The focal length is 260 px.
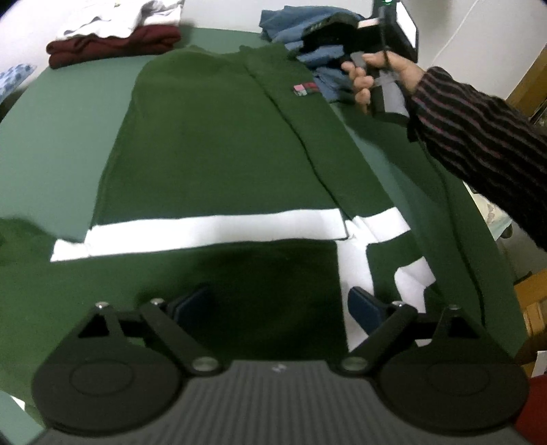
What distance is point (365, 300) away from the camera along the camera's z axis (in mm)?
123

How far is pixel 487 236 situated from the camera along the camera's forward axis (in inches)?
12.82

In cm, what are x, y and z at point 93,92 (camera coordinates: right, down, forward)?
(-24.5, -18.0, 23.1)

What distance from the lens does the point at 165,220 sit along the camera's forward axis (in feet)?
0.57

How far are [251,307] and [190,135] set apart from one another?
0.17 m

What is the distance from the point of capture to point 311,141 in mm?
261

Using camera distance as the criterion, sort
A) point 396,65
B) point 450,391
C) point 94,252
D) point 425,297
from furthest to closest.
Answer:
point 396,65 > point 425,297 > point 94,252 > point 450,391

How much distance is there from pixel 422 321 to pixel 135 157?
0.24 m

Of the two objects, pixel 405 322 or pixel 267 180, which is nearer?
pixel 405 322

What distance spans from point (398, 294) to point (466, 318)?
0.366ft

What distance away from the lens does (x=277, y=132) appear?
25.9 cm

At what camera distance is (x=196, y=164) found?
0.687 ft

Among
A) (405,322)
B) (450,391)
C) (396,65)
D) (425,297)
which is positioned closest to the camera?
(450,391)

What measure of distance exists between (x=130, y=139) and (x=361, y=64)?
0.908 feet

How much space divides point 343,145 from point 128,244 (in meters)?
0.24

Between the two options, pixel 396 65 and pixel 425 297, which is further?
pixel 396 65

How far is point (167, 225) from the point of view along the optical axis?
17.3 centimetres

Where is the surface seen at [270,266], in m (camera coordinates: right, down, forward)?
(-0.007, 0.026, 0.178)

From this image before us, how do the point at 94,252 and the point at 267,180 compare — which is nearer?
the point at 94,252

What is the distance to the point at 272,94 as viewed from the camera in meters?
0.29

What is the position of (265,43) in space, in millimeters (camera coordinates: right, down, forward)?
(-32, -415, 460)

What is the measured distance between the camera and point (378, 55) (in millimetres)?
228

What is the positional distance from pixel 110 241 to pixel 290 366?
156 millimetres
